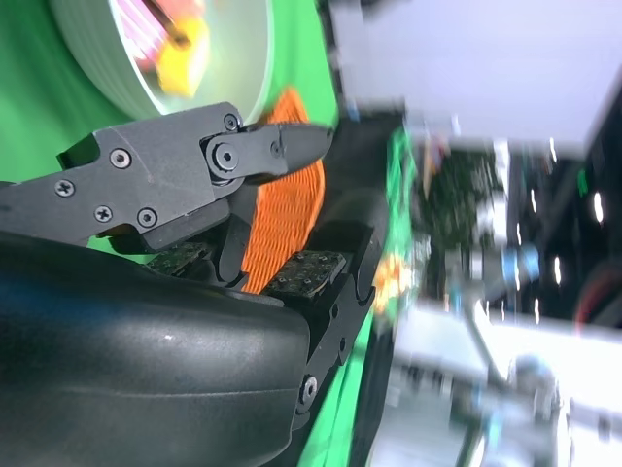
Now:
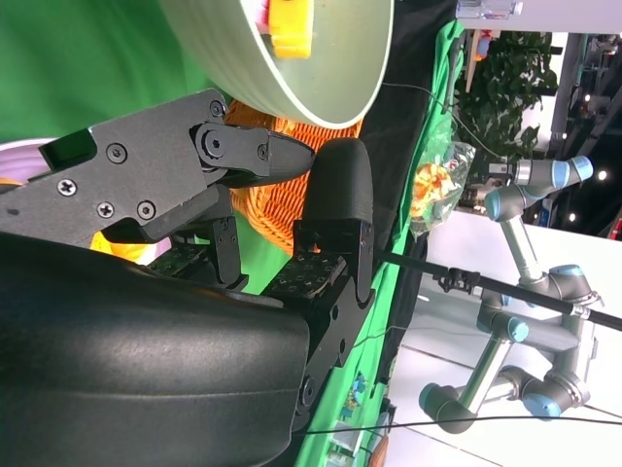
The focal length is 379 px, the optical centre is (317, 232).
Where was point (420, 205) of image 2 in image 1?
[382, 301]
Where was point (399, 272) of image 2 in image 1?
[364, 371]
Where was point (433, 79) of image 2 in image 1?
[387, 180]
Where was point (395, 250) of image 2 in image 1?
[356, 345]
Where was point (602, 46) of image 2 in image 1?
[539, 165]
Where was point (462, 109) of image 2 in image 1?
[423, 215]
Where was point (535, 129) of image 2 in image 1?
[490, 234]
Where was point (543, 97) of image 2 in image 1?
[495, 205]
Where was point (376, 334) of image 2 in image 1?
[341, 441]
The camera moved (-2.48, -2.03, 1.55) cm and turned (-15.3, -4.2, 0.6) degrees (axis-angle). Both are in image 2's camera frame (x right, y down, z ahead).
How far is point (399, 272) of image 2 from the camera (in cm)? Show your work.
Same point in image 1: (364, 371)
Lens distortion: small
Without the rotation = (364, 371) rotated by (15.3, 4.2, -0.6) degrees = (390, 264)
Shift in x = 390 - 399 = -9 px, too small to triangulate
Depth ~ 109.1 cm
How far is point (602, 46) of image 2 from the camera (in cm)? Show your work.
Same point in image 1: (539, 165)
Lens distortion: small
Without the rotation = (539, 165) rotated by (15.3, 4.2, -0.6) degrees = (600, 43)
Shift in y = 43 - 46 = -3 px, too small to triangulate
Depth ~ 445.3 cm
